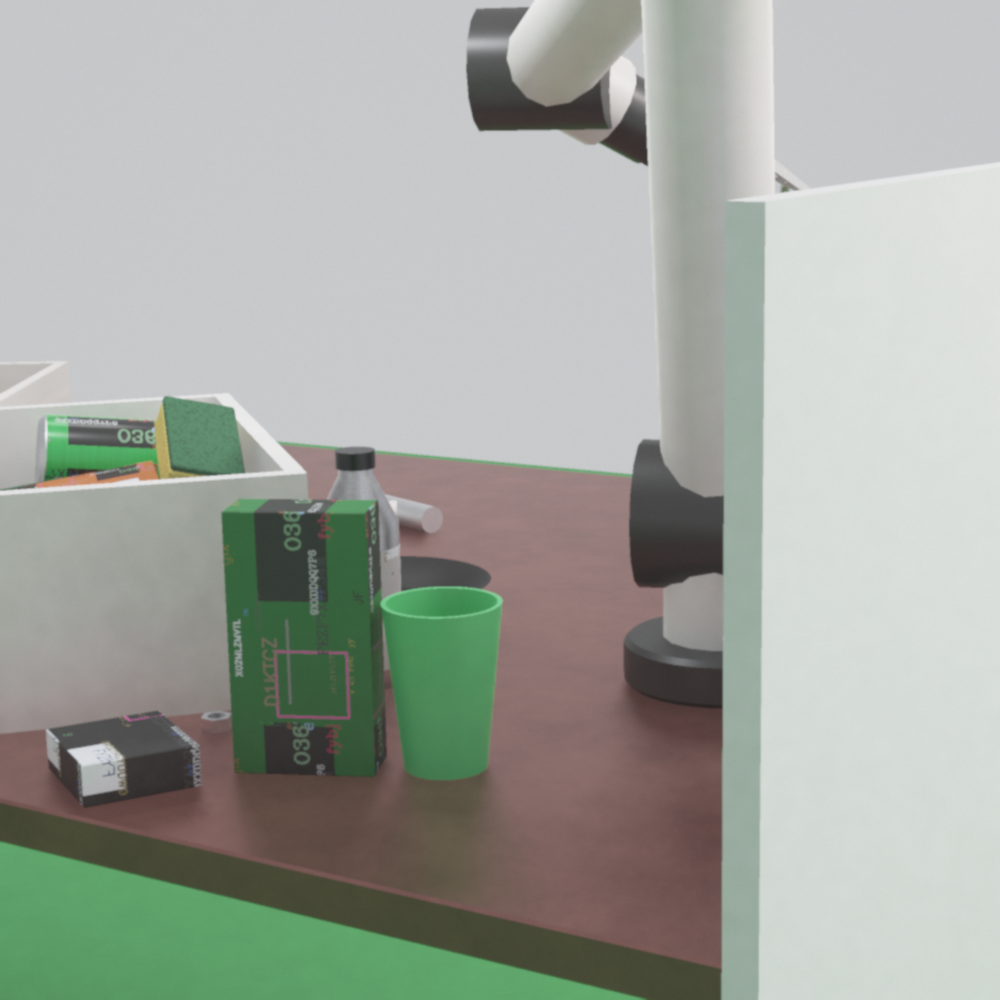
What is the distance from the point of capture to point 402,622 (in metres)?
1.228

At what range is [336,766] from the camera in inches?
49.68

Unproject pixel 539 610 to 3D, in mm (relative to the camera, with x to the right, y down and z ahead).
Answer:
(34, 94, 1655)

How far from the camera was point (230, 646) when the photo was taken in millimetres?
1255

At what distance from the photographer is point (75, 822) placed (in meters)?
1.202

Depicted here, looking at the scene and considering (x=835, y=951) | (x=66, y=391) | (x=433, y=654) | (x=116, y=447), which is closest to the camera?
(x=835, y=951)

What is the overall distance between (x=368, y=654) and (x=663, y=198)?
0.361m

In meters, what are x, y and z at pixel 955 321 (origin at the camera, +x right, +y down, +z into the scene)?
(0.266, -0.104, 1.135)

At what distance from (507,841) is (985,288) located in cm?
44.1

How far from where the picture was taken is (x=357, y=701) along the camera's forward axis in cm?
125.1

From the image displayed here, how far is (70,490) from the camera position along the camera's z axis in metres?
1.342

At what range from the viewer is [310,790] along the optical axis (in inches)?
48.77

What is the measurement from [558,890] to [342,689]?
0.783 feet

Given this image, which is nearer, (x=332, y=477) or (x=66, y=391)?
(x=66, y=391)

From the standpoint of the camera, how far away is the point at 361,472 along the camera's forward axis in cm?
142.3

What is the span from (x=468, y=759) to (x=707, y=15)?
497 millimetres

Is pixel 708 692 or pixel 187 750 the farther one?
pixel 708 692
